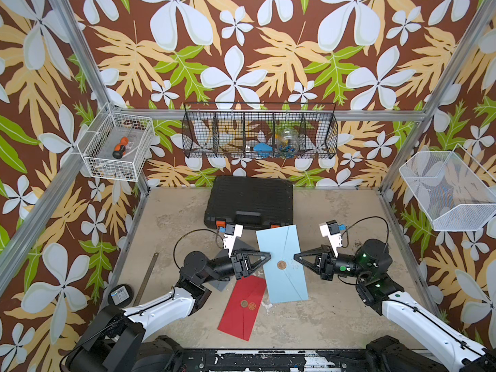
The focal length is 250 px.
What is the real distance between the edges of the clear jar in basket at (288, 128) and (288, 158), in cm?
11.4
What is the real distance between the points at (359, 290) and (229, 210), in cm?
59.4
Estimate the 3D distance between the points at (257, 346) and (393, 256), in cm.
63.4
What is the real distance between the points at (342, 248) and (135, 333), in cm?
51.3
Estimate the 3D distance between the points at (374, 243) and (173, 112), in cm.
82.5
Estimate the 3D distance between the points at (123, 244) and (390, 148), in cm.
124.3
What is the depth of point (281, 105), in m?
0.94
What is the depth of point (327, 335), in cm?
81.9
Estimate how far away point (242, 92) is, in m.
0.90
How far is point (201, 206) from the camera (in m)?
1.17
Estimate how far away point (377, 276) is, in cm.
62.6
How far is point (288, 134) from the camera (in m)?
0.95
